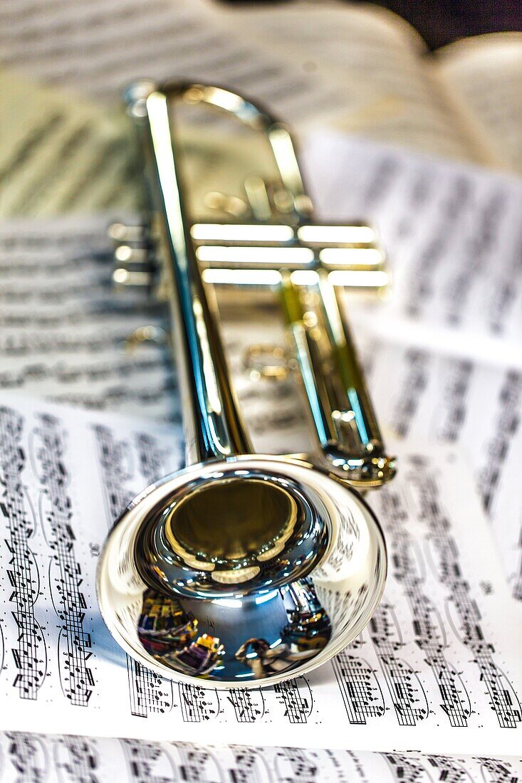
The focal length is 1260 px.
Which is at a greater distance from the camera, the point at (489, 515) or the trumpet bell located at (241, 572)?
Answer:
Looks like the point at (489, 515).
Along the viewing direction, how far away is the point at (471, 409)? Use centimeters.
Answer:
70.2 cm from the camera.
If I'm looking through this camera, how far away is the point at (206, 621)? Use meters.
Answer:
Looks like 0.529 m.
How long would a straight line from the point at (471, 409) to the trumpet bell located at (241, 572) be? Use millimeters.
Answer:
Estimated: 215 mm.
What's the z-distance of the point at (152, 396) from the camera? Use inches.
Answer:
That's 26.6 in.
